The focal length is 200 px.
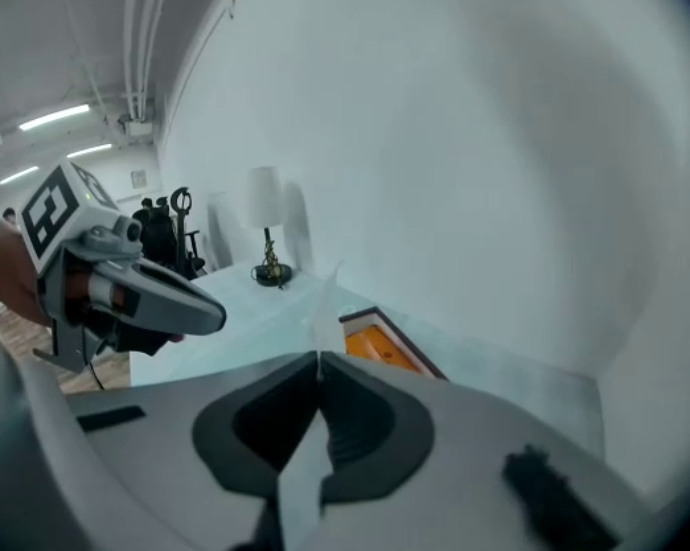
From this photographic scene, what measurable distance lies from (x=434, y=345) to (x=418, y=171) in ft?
1.203

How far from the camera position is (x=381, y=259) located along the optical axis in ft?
1.658

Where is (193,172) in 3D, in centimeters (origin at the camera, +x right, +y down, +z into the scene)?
(-132.7, -89.2, 131.8)

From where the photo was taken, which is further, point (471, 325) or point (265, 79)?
point (265, 79)

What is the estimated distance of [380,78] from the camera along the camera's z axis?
1.015 ft

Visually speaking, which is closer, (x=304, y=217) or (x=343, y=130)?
(x=343, y=130)

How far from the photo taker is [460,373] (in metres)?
0.349

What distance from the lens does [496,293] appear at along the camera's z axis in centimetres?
35.7

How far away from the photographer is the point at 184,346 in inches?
15.30

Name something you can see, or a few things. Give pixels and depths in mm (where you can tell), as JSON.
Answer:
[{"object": "box", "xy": [380, 344], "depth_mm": 326}, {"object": "tissue", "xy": [323, 301]}]

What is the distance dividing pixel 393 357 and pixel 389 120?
17.66 inches

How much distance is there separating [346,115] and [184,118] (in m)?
1.982

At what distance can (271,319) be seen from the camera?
0.499m

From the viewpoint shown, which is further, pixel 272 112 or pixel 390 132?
pixel 272 112

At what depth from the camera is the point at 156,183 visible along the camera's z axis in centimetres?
390.1

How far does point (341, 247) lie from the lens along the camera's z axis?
57.4cm

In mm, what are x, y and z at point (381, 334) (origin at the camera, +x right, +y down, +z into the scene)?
(64, 104, 348)

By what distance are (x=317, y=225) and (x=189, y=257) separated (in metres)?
1.176
